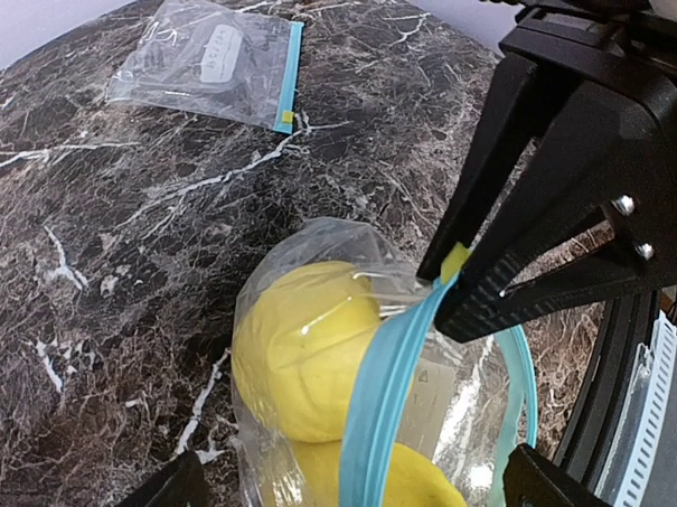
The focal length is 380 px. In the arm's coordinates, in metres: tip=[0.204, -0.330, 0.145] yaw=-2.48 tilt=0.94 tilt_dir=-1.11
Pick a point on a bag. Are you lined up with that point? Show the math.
Bag: pixel (378, 424)
Spot straight below the gripper: (357, 473)
Gap right in the image ≈ -0.001 m
Gap up in the image ≈ 0.011 m
Image right, in the arm's axes = (cos(yaw), sin(yaw)) = (cos(-2.48), sin(-2.48)) = (-0.789, -0.614)
Image up, in the arm's axes = (-sin(yaw), cos(yaw)) = (0.614, -0.789)
Move = gap right × image right + gap up × image up = -0.001 × (-0.789, -0.614) + 0.011 × (0.614, -0.789) = (0.008, -0.008) m
Goal = tip + move = (0.204, -0.330) + (0.008, -0.008) = (0.212, -0.338) m
Distance to move = √(0.008² + (-0.008)²) = 0.011 m
Lined up (within 0.02 m)? 0.011 < 0.02, so yes
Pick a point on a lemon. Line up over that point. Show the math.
Lemon: pixel (302, 340)
Spot straight below the gripper: (357, 473)
Gap right in the image ≈ -0.013 m
Gap up in the image ≈ 0.044 m
Image right, in the arm's axes = (cos(yaw), sin(yaw)) = (cos(-2.48), sin(-2.48)) = (-0.789, -0.614)
Image up, in the arm's axes = (-sin(yaw), cos(yaw)) = (0.614, -0.789)
Move = gap right × image right + gap up × image up = -0.013 × (-0.789, -0.614) + 0.044 × (0.614, -0.789) = (0.037, -0.027) m
Goal = tip + move = (0.204, -0.330) + (0.037, -0.027) = (0.241, -0.357) m
Distance to move = √(0.037² + (-0.027)²) = 0.046 m
Already lined up (within 0.02 m)? 0.046 ≥ 0.02, so no
